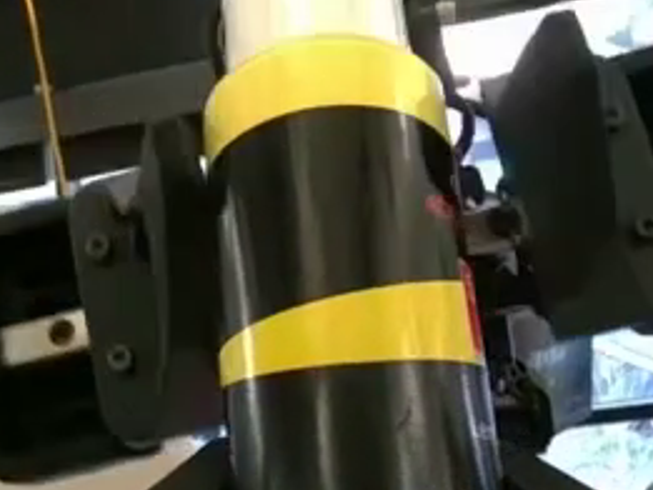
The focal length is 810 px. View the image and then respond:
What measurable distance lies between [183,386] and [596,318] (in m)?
0.081

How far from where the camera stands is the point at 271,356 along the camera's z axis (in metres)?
0.090

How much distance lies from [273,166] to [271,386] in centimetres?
2.7

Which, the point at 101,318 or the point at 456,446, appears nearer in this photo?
the point at 456,446

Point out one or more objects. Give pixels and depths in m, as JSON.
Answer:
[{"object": "yellow-and-black bottle", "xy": [349, 303], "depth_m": 0.090}]

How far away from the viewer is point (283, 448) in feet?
0.282

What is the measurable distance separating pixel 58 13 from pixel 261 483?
3.638 m

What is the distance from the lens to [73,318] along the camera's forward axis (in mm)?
182

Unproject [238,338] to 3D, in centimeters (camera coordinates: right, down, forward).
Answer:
(-1.0, 1.1, 9.5)

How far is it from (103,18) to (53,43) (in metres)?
0.237

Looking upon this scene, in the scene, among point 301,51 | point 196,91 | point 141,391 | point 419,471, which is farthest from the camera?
point 196,91

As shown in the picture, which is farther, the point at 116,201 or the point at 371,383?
the point at 116,201

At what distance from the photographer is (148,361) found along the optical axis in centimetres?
15.8

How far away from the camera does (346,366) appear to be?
0.087 m

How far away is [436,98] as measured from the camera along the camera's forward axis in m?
0.110

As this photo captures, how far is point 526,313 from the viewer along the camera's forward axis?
0.191 meters

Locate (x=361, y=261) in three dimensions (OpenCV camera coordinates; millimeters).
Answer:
(4, 2, 92)

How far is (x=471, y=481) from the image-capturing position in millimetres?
86
